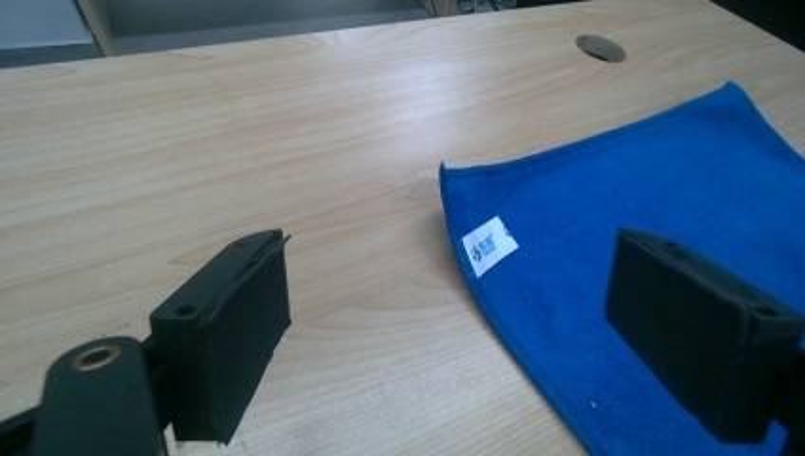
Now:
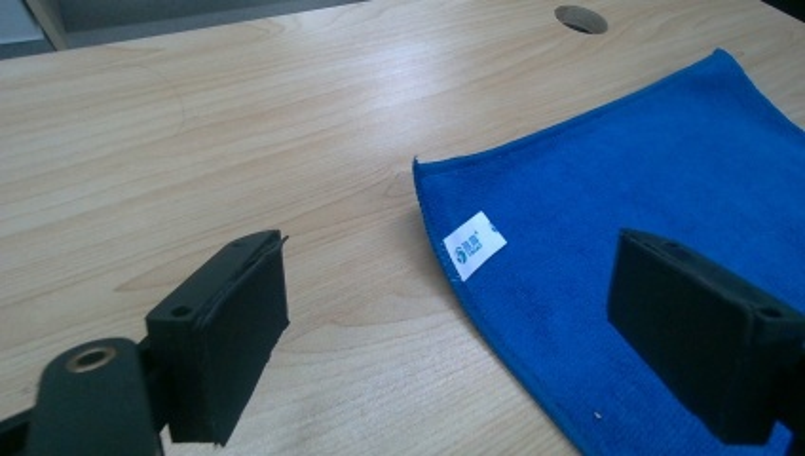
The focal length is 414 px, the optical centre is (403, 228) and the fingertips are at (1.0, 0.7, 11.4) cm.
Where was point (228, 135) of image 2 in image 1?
[271, 136]
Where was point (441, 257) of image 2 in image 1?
[459, 253]
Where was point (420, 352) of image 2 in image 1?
[434, 336]
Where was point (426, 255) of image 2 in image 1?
[445, 253]
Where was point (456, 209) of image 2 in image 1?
[474, 213]
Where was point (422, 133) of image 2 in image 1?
[445, 144]
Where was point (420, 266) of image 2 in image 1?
[438, 262]
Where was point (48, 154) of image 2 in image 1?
[115, 143]
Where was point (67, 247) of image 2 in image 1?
[130, 223]
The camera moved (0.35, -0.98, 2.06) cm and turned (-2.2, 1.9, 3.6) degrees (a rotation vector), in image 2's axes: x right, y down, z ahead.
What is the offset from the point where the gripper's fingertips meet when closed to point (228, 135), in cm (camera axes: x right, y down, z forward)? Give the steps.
In image 1: (271, 136)
Lens distortion: small
Corrected for the turn = (271, 136) rotated by (2.2, -1.9, -3.6) degrees = (248, 127)
Disparity in x = 248 − 228 = 20 px
Pixels from centre = 248 − 403 = -155 px
Depth = (focal length × move right − pixels from centre × move ahead) / disparity = (414 × 0.35 − (-155) × 2.06) / 20 = (144.9 − (-319.3)) / 20 = 464.2 / 20 = 23.2 cm
Right of the camera = (x − centre x) × depth / focal length = (228 − 403) × 23.2 / 414 = -9.8 cm
Down from the camera = (y − centre y) × depth / focal length = (135 − 228) × 23.2 / 414 = -5.2 cm
From the fingertips = (right, down, depth) − fingertips = (-9.8, -5.2, 23.2) − (1.0, 0.7, 11.4) = (-10.8, -5.9, 11.8) cm
Would the fingertips close on that exact spot? no
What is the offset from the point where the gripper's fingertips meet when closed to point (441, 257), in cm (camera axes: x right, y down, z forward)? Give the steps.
In image 1: (459, 253)
Lens distortion: small
Corrected for the turn = (459, 253) rotated by (2.2, -1.9, -3.6) degrees = (446, 234)
Disparity in y = 234 − 257 = -23 px
Pixels from centre = 234 − 228 = 6 px
Depth = (focal length × move down − pixels from centre × move ahead) / disparity = (414 × (-0.98) − 6 × 2.06) / (-23) = (-405.72 − 12.36) / (-23) = -418.08 / (-23) = 18.2 cm
Right of the camera = (x − centre x) × depth / focal length = (441 − 403) × 18.2 / 414 = 1.7 cm
Down from the camera = (y − centre y) × depth / focal length = (257 − 228) × 18.2 / 414 = 1.3 cm
From the fingertips = (right, down, depth) − fingertips = (1.7, 1.3, 18.2) − (1.0, 0.7, 11.4) = (0.7, 0.6, 6.8) cm
Would the fingertips close on that exact spot? no
